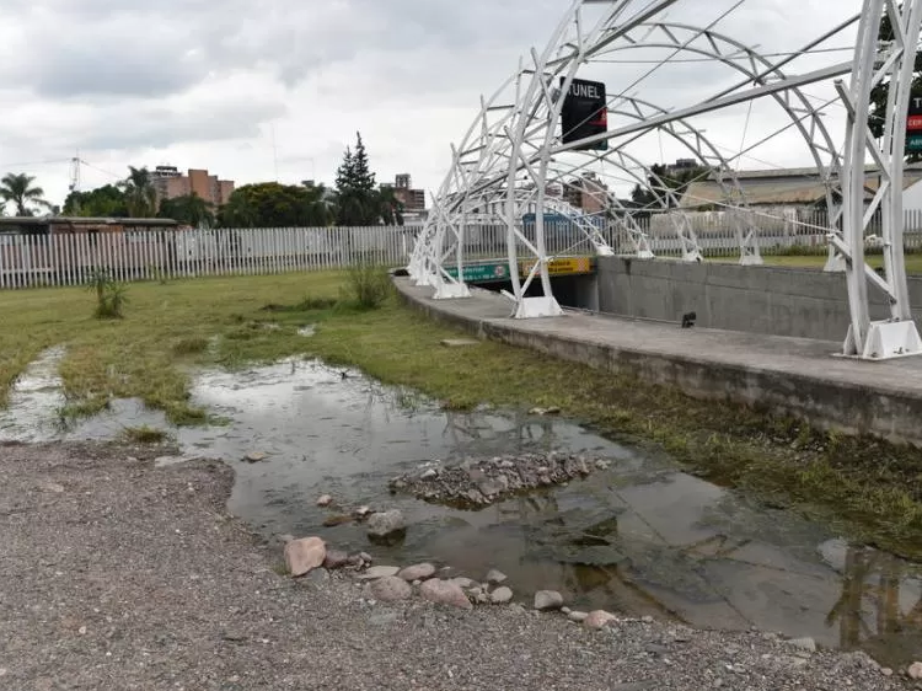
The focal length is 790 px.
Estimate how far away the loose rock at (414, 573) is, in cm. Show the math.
Opposite edges: (397, 575), (436, 569)
Physical size ~ 21.7 cm
Apparent size = sqrt((436 - 397)**2 + (575 - 569)**2) = 39 px
Distance = focal length * physical size / apparent size = 790 * 21.7 / 39 = 439.6 cm
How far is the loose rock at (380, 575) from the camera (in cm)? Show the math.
Opposite edges: (356, 576), (399, 567)
Physical size ~ 24.2 cm
Apparent size = sqrt((399 - 356)**2 + (576 - 567)**2) = 44 px
Distance = focal length * physical size / apparent size = 790 * 24.2 / 44 = 434.5 cm
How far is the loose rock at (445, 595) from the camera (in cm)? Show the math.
Opposite edges: (419, 593), (472, 604)
Physical size ~ 27.9 cm
Apparent size = sqrt((472 - 419)**2 + (604 - 593)**2) = 54 px
Distance = focal length * physical size / apparent size = 790 * 27.9 / 54 = 408.2 cm
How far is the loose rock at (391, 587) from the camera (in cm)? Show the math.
Opposite edges: (371, 591), (411, 586)
Physical size ~ 21.0 cm
Apparent size = sqrt((411 - 371)**2 + (591 - 586)**2) = 40 px
Distance = focal length * physical size / apparent size = 790 * 21.0 / 40 = 414.8 cm
